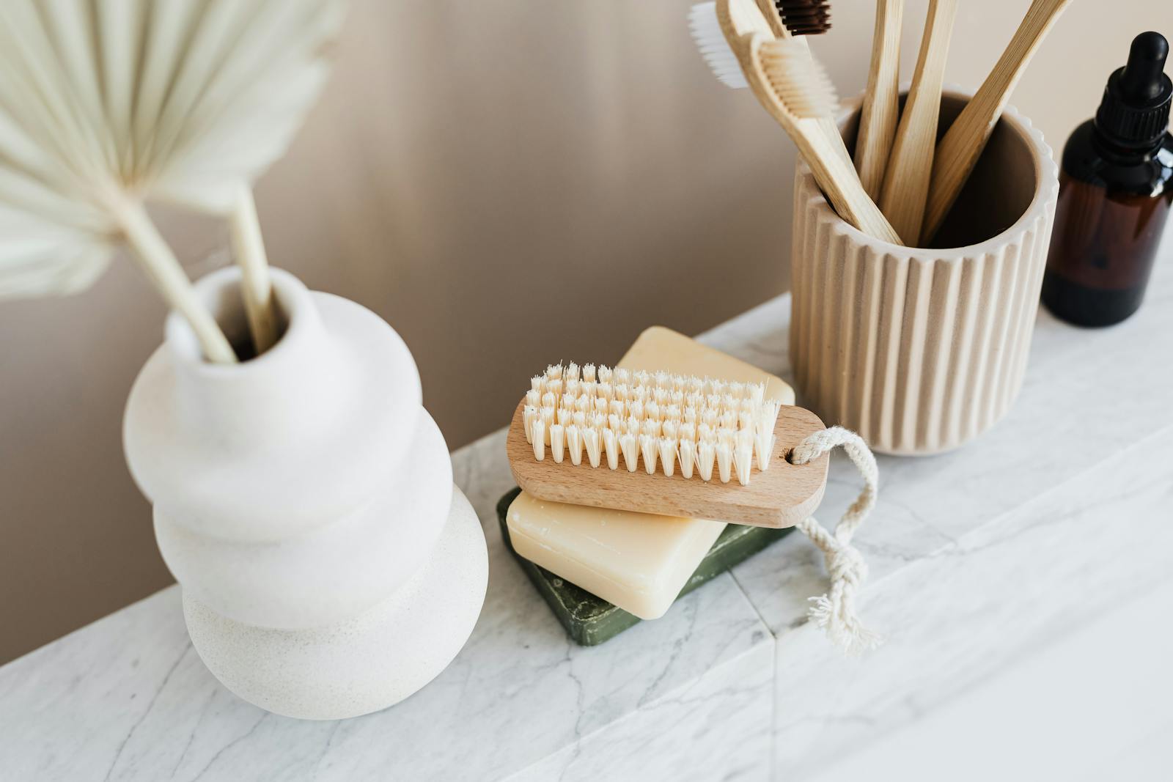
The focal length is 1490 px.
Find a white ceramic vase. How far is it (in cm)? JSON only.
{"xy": [306, 508], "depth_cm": 35.9}
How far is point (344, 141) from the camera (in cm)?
46.7
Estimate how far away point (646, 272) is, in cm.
56.6
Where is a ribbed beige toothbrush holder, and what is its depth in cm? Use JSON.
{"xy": [924, 301], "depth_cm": 43.3}
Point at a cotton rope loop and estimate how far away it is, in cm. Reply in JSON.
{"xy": [839, 541], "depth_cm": 47.1}
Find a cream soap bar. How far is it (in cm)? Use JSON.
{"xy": [631, 537], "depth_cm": 43.9}
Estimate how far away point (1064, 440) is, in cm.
50.9
